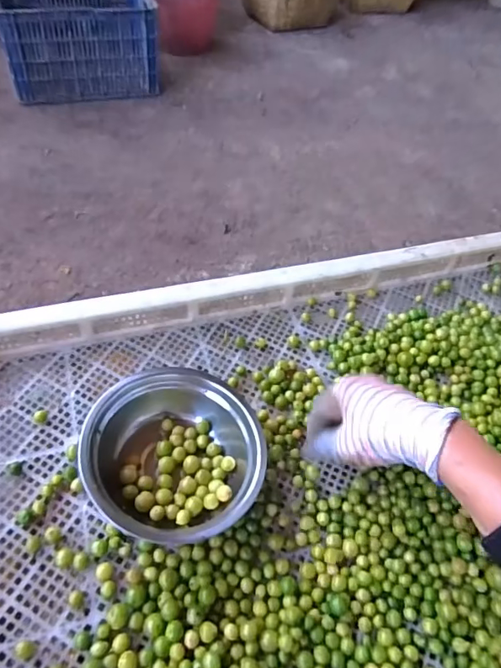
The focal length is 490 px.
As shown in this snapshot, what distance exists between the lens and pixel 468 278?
0.67 meters

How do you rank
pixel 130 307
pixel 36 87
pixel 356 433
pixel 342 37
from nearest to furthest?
pixel 356 433 < pixel 130 307 < pixel 36 87 < pixel 342 37

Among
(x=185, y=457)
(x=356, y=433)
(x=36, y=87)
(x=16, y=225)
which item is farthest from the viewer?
(x=36, y=87)

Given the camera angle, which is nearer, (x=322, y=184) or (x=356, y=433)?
(x=356, y=433)

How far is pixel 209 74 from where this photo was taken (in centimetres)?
193.7

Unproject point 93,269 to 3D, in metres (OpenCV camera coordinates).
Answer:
(-0.361, -0.149, 1.108)

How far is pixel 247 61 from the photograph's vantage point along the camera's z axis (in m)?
2.06

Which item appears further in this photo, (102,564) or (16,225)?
(16,225)

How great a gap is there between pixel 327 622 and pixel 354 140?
4.887ft

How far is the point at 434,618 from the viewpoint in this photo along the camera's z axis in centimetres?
40.2

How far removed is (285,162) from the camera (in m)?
1.47

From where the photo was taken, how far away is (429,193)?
1409 millimetres

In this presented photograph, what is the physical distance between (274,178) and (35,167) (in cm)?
67.7

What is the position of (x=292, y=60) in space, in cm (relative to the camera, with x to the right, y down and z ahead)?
(18.4, -120.3, 208.2)

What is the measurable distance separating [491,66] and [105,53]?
172.3cm

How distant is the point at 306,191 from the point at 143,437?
1.08 meters

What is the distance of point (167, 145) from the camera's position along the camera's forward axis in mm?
1502

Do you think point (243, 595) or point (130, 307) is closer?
point (243, 595)

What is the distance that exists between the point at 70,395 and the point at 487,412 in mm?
432

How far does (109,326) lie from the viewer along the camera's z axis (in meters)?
0.54

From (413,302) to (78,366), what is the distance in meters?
0.42

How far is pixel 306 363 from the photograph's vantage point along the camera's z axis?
0.56 m

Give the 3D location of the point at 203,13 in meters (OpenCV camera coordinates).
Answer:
(-0.187, -1.274, 1.867)
